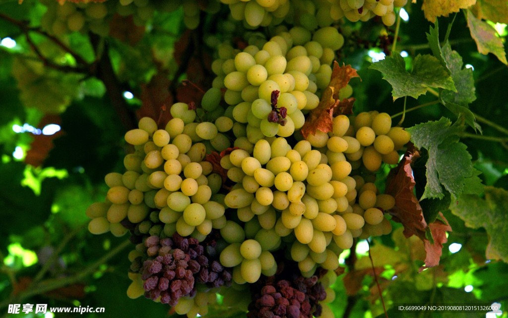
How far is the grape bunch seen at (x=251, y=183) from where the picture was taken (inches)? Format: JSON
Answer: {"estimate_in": 20.8}
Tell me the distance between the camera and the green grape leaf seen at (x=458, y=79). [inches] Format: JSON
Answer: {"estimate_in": 22.7}
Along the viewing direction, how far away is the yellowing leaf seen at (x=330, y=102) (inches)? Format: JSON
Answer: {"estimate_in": 21.4}
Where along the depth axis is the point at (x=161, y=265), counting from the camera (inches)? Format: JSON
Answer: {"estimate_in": 20.2}
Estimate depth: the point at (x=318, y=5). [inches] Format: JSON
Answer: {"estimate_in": 23.4}
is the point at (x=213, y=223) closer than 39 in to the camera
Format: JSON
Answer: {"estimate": true}
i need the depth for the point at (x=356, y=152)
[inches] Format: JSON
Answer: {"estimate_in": 21.9}
